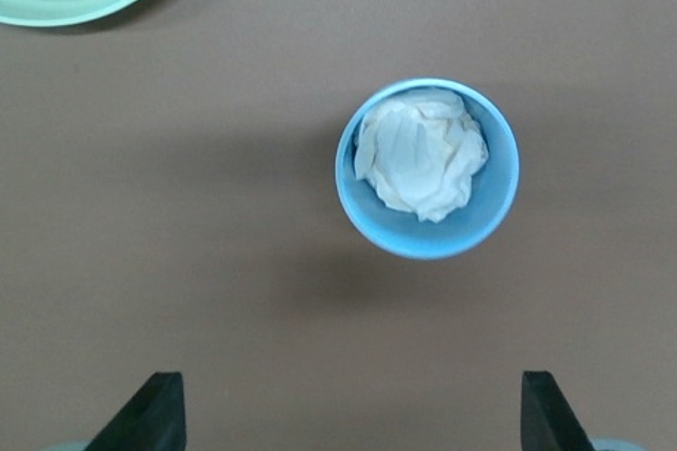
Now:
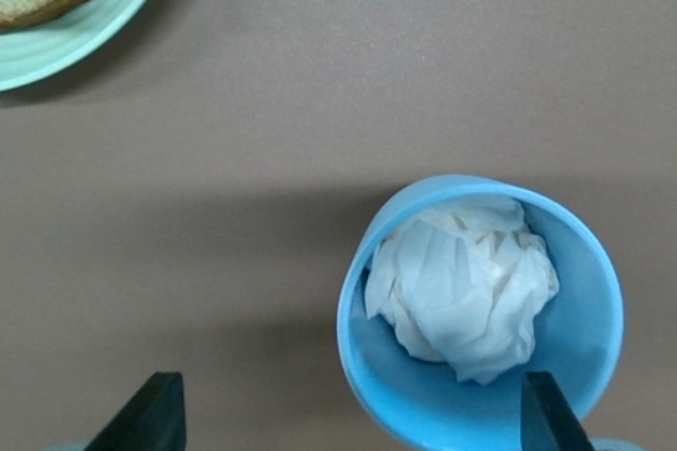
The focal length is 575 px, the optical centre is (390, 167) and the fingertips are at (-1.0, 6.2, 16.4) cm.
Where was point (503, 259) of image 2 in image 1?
[452, 139]
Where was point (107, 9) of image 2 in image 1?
out of view
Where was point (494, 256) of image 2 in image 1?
[446, 137]
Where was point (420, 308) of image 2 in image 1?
[393, 173]
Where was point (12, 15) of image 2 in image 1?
out of view
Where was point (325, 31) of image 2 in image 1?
out of view
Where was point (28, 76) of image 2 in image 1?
[101, 11]
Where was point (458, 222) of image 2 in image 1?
[421, 113]
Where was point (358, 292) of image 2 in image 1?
[349, 163]
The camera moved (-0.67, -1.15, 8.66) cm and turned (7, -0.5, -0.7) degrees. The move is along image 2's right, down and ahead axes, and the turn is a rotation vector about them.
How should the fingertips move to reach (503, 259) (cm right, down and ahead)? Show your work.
Same point in image 1: (452, 139)
Lens distortion: small
Corrected for the turn = (452, 139) rotated by (-7, 0.5, 0.7) degrees = (457, 210)
Disparity in y = 210 - 259 = -49 px
Pixels from centre = 210 - 167 = 43 px
Depth = (focal length * move down - pixels from centre * move ahead) / disparity = (575 * (-1.15) - 43 * 8.66) / (-49) = (-661.25 - 372.38) / (-49) = -1033.63 / (-49) = 21.1 cm
Right of the camera = (x - centre x) * depth / focal length = (503 - 390) * 21.1 / 575 = 4.1 cm
Down from the camera = (y - centre y) * depth / focal length = (259 - 167) * 21.1 / 575 = 3.4 cm
From the fingertips = (right, down, depth) - fingertips = (4.1, 3.4, 21.1) - (-1.0, 6.2, 16.4) = (5.1, -2.8, 4.7) cm
If I closed now, would that point be between the fingertips? no
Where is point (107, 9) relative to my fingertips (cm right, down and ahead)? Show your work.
Same point in image 1: out of view, so can't triangulate
Depth by eye: about 23.2 cm
Right of the camera: about -11.6 cm
Down from the camera: about -6.4 cm
From the fingertips = (right, down, depth) - fingertips = (-11.6, -6.4, 23.2) - (-1.0, 6.2, 16.4) = (-10.6, -12.6, 6.8) cm
If I closed now, would that point be between the fingertips? no
